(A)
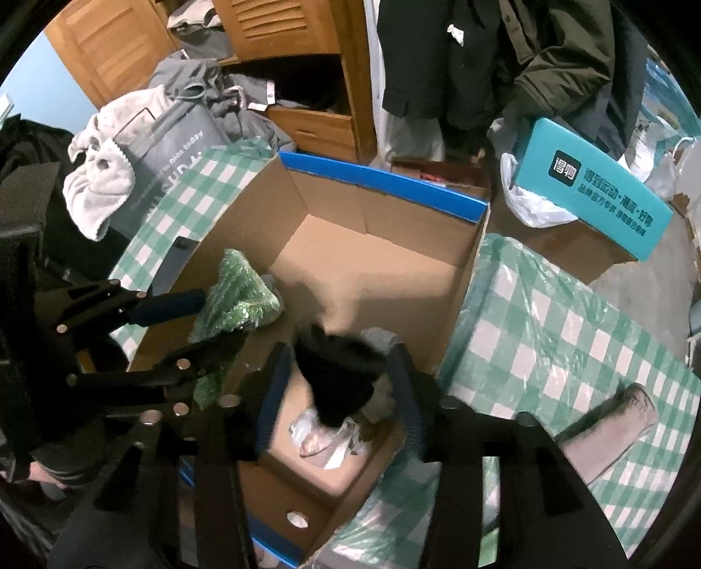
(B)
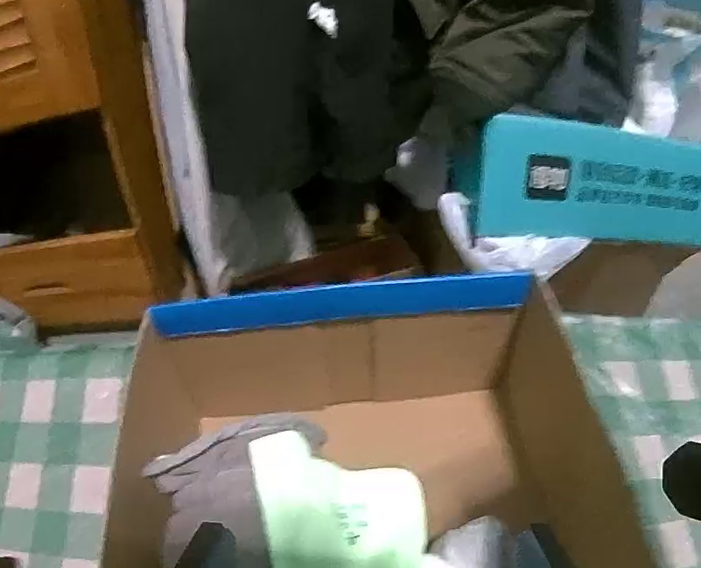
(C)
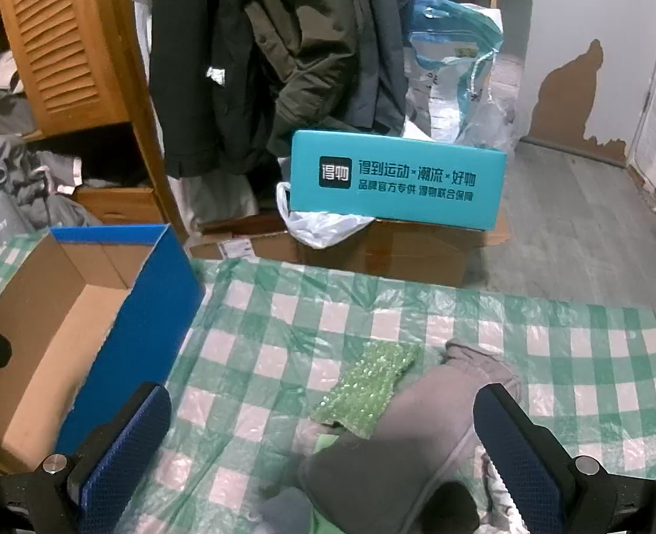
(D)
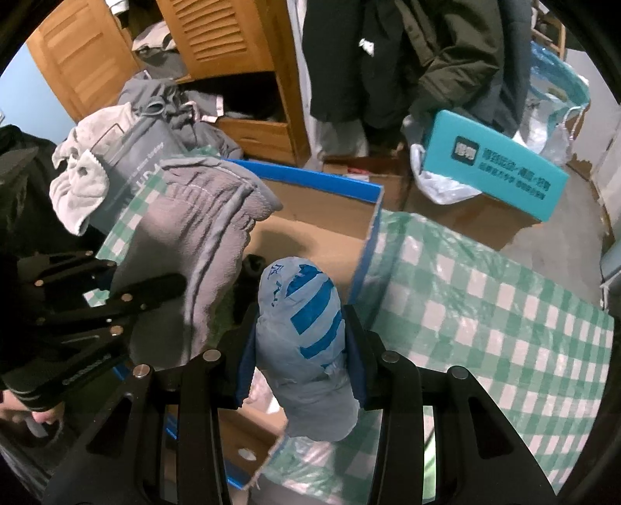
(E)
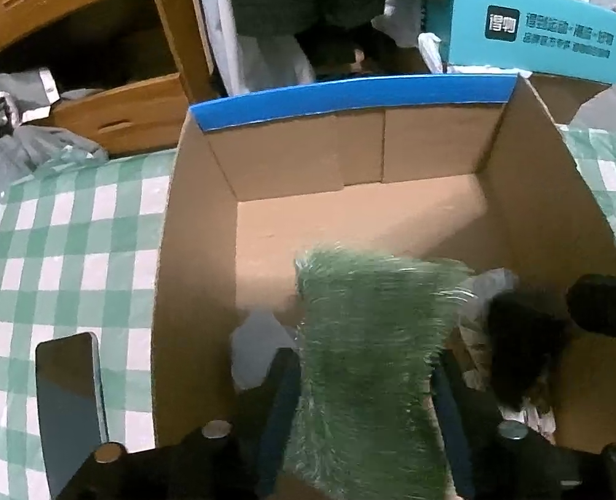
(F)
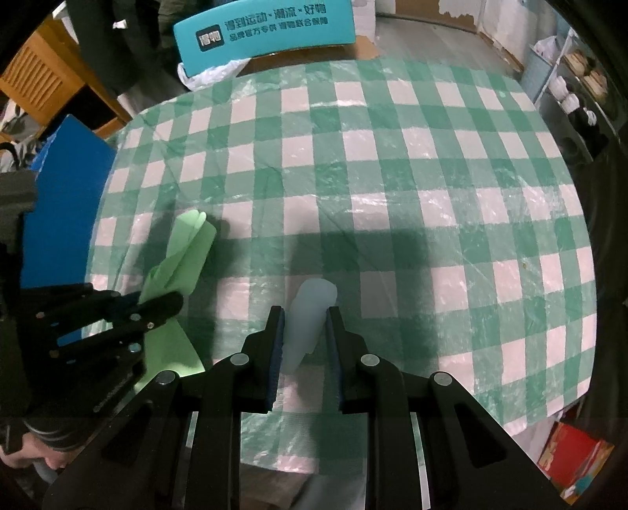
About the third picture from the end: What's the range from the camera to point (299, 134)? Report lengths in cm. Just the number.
77.0
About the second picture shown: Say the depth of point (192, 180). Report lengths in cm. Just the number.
66.0
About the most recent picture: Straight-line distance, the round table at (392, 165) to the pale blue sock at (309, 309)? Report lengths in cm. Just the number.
15.4
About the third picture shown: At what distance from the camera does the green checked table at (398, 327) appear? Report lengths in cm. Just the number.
38.6
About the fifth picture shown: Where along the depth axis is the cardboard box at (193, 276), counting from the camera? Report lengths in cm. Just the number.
21.0
